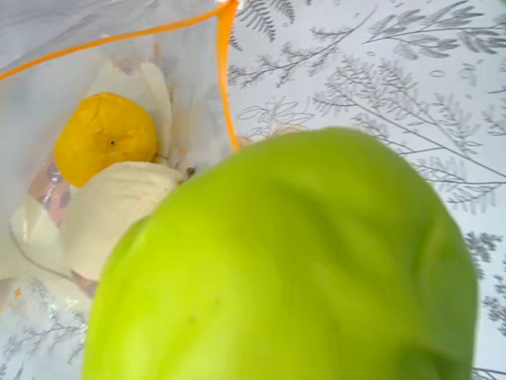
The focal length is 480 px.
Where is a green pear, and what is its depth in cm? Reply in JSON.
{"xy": [284, 320], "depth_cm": 6.3}
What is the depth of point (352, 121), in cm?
30.0
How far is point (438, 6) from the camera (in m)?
0.304
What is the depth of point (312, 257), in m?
0.067
